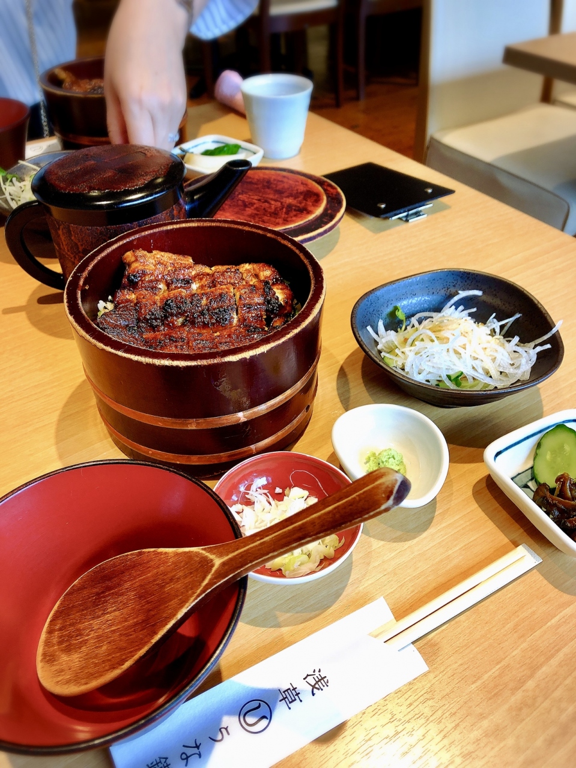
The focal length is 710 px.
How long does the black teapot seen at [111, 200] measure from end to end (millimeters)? ~158 mm
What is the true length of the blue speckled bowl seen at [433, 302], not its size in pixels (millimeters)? ~143 mm
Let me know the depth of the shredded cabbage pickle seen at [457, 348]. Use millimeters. ~460 mm
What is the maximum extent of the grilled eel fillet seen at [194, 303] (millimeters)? ~110 mm
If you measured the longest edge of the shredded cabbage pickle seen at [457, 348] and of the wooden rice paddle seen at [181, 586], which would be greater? The wooden rice paddle
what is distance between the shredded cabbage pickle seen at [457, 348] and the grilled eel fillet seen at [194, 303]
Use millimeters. ~174 mm
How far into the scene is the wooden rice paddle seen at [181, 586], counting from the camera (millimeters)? ~310 mm
